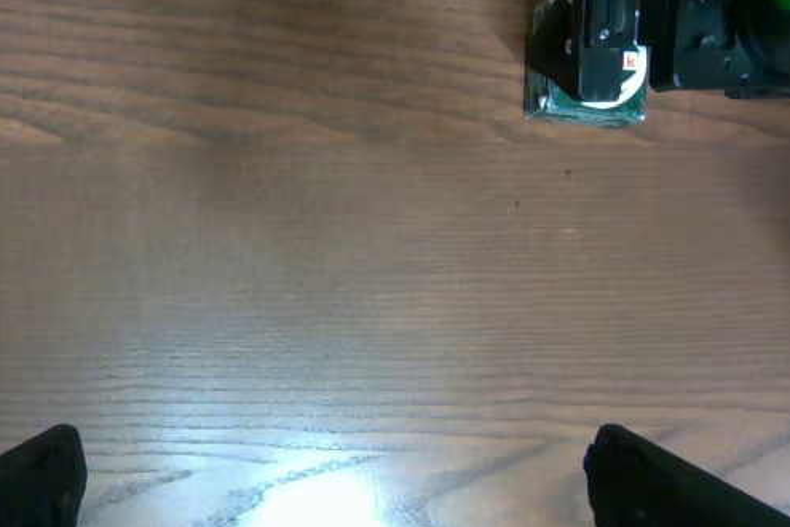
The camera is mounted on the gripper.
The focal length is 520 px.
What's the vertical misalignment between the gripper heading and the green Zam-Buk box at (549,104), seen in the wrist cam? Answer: up: 30 mm
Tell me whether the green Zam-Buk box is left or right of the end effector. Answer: right
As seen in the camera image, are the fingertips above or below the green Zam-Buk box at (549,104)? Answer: below
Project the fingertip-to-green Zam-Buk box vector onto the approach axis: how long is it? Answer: 231 mm
